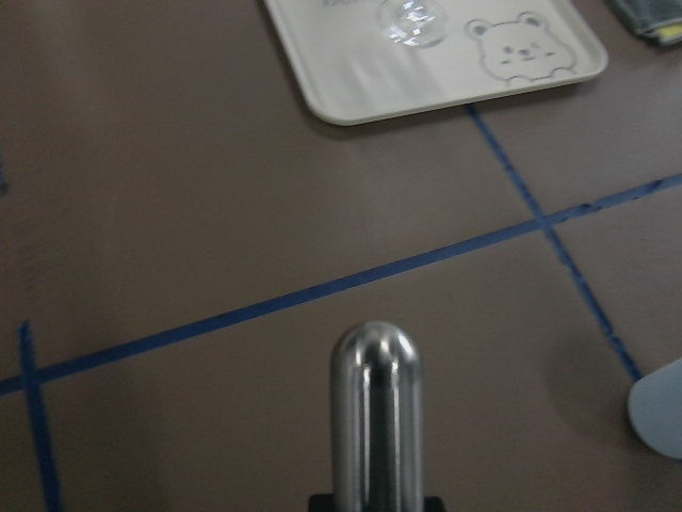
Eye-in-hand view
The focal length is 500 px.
Straight-line distance, the surface at x=653, y=385 to the surface at x=164, y=25? Answer: around 521 mm
Straight-line distance, the surface at x=110, y=425 to the surface at x=57, y=450? Answer: around 33 mm
Straight-line distance, the surface at x=507, y=401 to the surface at x=501, y=70? Answer: around 333 mm
Looking at this photo, is the surface at x=57, y=450 or the surface at x=501, y=70 farther from where the picture was taken? Answer: the surface at x=501, y=70
